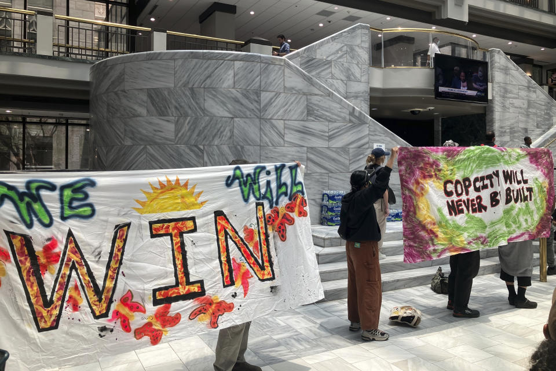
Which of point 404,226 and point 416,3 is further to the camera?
point 416,3

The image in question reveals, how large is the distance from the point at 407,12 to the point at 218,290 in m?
20.3

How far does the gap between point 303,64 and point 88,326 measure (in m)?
9.93

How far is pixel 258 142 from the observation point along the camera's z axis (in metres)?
9.84

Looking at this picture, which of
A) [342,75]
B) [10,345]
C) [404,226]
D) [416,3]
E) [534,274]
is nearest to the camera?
[10,345]

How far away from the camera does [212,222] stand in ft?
13.6

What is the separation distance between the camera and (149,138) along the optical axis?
9.77 metres

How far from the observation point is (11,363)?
10.5ft

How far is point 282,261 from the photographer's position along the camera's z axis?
442 cm

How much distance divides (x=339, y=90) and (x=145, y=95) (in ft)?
17.3

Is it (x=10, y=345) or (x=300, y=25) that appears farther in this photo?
(x=300, y=25)

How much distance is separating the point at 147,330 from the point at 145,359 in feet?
3.02

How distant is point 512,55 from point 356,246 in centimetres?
2814

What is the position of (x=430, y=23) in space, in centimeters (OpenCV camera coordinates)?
(743, -788, 2197)

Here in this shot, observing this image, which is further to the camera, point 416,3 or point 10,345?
point 416,3

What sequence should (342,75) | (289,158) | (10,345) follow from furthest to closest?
(342,75)
(289,158)
(10,345)

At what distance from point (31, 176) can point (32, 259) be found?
63 cm

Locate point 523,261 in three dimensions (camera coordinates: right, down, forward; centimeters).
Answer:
(334, 104, 614)

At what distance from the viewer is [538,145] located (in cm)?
1206

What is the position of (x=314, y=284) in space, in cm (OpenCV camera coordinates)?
(37, 99, 449)

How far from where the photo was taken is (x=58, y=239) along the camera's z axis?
3.49 meters

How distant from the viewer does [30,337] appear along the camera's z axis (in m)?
3.26

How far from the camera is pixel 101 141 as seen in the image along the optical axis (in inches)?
417
